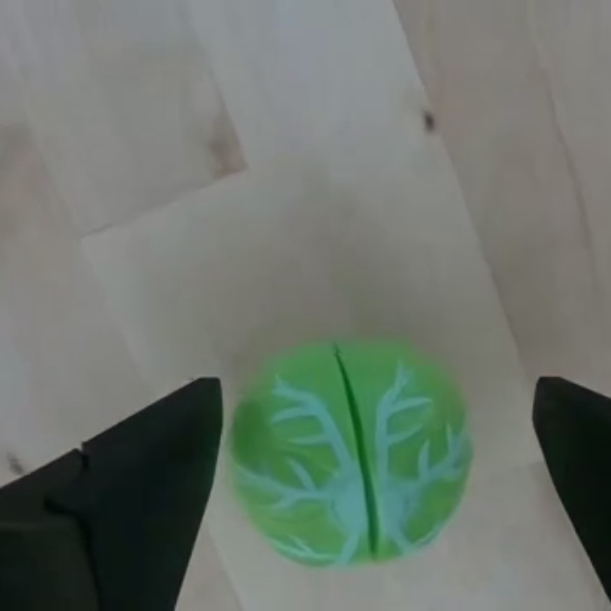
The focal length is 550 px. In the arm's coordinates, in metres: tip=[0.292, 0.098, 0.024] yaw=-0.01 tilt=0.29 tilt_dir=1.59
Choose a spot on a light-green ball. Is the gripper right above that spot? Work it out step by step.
Light-green ball: at (350, 450)
Going straight down, the gripper lands at: (384, 406)
Offset right in the image: about -0.007 m
Offset up in the image: about -0.006 m
Image right, in the arm's axes = (cos(yaw), sin(yaw)) = (cos(-0.01), sin(-0.01)) = (1.000, -0.010)
Image up, in the arm's axes = (-sin(yaw), cos(yaw)) = (0.010, 1.000)
Move = offset right * image right + offset up * image up = -0.007 * (1.000, -0.010) + (-0.006) * (0.010, 1.000) = (-0.007, -0.006) m
Target = tip + move = (0.292, 0.098) + (-0.007, -0.006) = (0.285, 0.092) m
Length of the move = sqrt((-0.007)^2 + (-0.006)^2) = 0.009 m
Lined up (within 0.02 m)? 0.009 < 0.02, so yes
